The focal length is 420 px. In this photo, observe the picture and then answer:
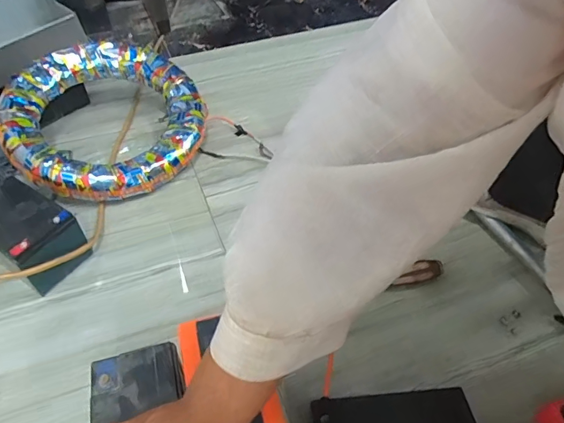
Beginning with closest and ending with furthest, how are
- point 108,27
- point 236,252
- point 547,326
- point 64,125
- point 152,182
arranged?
point 236,252 < point 547,326 < point 152,182 < point 64,125 < point 108,27

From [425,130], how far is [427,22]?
0.174 feet

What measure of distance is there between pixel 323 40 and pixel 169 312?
2.881ft

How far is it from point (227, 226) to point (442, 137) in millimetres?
525

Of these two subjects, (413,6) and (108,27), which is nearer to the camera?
(413,6)

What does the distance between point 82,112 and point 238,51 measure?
0.455 m

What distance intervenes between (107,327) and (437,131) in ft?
1.762

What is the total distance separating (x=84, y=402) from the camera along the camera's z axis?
0.516 m

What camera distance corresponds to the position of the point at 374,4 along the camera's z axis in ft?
4.339

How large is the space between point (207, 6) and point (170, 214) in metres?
0.890

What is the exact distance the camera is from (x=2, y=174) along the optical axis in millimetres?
786

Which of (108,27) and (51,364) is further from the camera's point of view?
(108,27)

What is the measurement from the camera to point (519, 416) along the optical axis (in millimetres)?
517

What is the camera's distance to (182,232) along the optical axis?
2.330 feet

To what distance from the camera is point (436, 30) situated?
0.672ft

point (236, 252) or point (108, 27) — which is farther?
point (108, 27)

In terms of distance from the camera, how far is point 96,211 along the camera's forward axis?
2.407ft

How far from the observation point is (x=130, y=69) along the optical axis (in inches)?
35.18

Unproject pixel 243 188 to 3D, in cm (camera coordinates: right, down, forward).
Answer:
(-7.2, -4.2, 77.6)

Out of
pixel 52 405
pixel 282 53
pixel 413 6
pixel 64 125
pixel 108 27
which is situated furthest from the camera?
pixel 108 27

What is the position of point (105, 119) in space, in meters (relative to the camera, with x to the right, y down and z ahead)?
(-0.414, -0.215, 0.954)

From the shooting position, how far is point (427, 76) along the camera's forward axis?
21.2 centimetres

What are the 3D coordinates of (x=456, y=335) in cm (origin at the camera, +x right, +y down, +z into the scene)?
(23.7, 16.9, 59.0)
